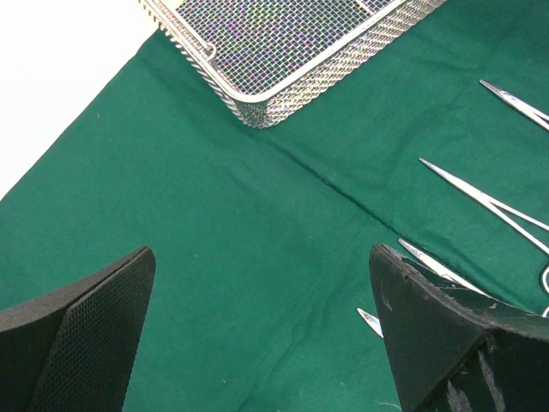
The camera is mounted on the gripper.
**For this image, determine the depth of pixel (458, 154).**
Approx. 32.6 cm

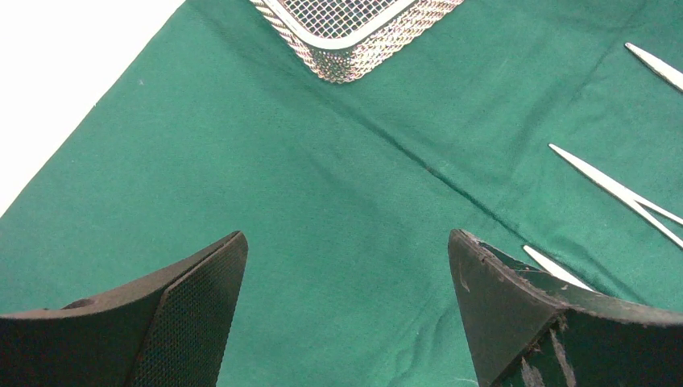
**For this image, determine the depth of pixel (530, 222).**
Approx. 23.8 cm

